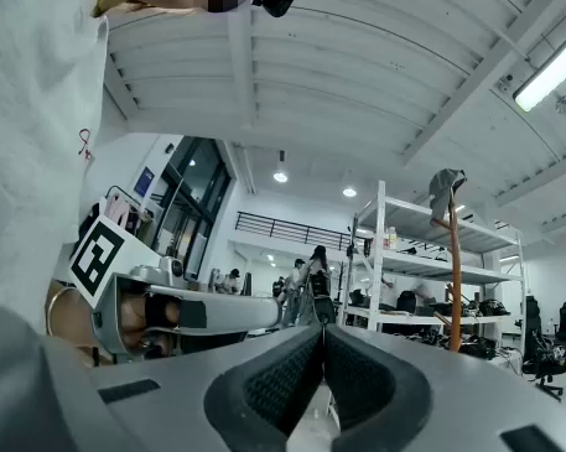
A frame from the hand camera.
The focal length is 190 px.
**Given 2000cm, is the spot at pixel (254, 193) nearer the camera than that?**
yep

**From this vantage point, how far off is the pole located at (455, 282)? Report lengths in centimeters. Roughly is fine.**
48

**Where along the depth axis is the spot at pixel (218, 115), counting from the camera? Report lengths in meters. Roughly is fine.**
2.14

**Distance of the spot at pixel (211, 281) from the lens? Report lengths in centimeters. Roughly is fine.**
606

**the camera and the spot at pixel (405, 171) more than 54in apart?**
yep

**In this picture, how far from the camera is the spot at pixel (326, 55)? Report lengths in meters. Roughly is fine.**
1.24

